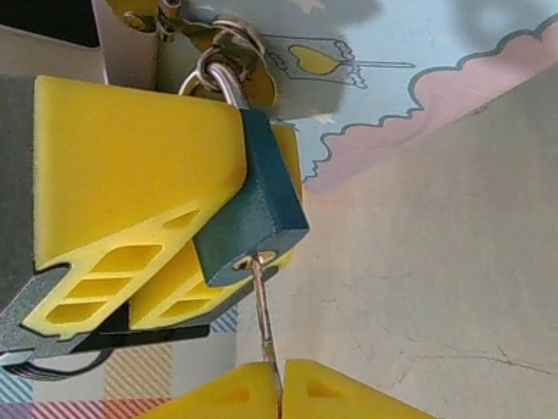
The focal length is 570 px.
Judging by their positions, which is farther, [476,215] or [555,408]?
[476,215]

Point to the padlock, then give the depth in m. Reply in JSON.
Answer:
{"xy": [255, 199], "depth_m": 0.093}

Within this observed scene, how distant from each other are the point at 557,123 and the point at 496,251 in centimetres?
4.6

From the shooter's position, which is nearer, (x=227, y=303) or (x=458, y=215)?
(x=227, y=303)

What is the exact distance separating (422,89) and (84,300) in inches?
2.85

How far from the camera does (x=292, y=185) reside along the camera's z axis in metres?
0.10

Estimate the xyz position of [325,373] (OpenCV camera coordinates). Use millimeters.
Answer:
(7, 24, 86)

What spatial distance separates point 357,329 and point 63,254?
228mm

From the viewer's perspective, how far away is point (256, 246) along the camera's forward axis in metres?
0.10

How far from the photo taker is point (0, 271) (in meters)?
0.10

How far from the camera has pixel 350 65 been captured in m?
0.09

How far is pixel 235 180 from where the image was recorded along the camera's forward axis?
0.308 feet

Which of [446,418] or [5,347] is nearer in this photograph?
[5,347]

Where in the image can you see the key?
(265,314)

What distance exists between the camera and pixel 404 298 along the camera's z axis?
24.4 cm

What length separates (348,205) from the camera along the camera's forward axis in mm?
315

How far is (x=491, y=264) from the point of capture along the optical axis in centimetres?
18.3

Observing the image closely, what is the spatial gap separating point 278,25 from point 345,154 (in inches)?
1.67

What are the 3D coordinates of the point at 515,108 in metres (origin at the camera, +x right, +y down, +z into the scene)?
(0.072, -0.031, 0.172)
